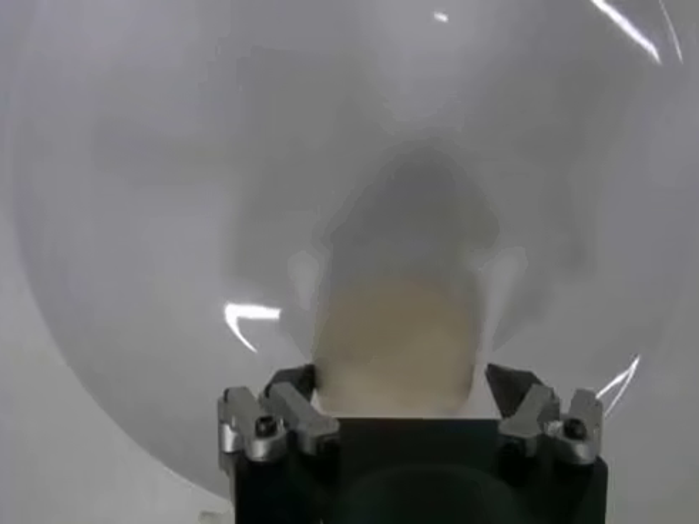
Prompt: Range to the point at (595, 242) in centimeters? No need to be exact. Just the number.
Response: 24

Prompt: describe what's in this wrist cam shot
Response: A black and grey two-fingered gripper is over a glossy, round, light grey surface, with a blurry beige patch between its fingers and a few bright glare spots.

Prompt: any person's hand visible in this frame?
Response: no, none visible

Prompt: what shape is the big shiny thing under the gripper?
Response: round

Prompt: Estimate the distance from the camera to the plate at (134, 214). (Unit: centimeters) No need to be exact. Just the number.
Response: 23

